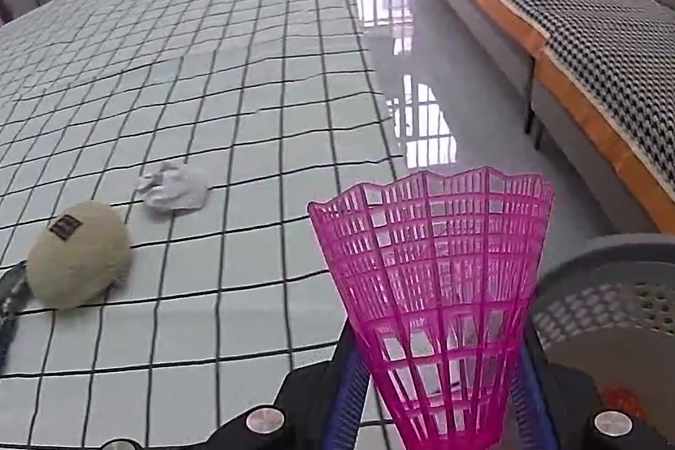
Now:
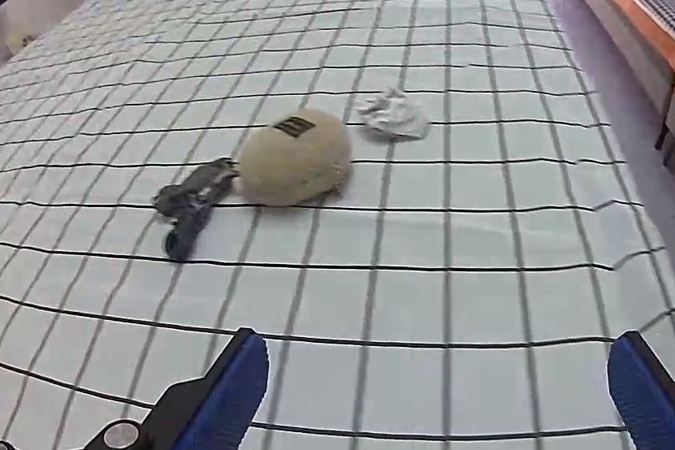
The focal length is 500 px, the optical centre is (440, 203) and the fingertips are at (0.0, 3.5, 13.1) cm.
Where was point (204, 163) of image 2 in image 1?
[10, 268]
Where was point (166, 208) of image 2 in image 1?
out of view
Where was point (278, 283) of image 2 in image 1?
[73, 391]
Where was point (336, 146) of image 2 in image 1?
[107, 241]
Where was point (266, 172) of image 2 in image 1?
[45, 280]
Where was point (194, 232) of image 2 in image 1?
[3, 346]
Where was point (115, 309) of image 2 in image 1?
out of view
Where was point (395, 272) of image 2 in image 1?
[169, 369]
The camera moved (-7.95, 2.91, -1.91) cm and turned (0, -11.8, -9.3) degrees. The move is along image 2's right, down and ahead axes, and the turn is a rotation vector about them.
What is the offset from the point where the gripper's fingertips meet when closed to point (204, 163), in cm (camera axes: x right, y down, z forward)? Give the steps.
In image 1: (10, 268)
Lens distortion: too large to triangulate
Depth by eye ≈ 32.6 cm
Right of the camera ≈ -16.7 cm
Down from the camera ≈ -2.8 cm
Offset = (right, down, depth) − fingertips = (-16.7, -2.8, 32.6) − (0.0, 3.5, 13.1) = (-16.7, -6.3, 19.5) cm
Is that point where the fingertips would close? no
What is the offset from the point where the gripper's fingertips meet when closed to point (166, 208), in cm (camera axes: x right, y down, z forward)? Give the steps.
In image 1: out of view, so can't triangulate
Depth by eye ≈ 28.6 cm
Right of the camera ≈ -17.6 cm
Down from the camera ≈ 0.3 cm
Offset = (right, down, depth) − fingertips = (-17.6, 0.3, 28.6) − (0.0, 3.5, 13.1) = (-17.6, -3.2, 15.5) cm
Is that point where the fingertips would close? no
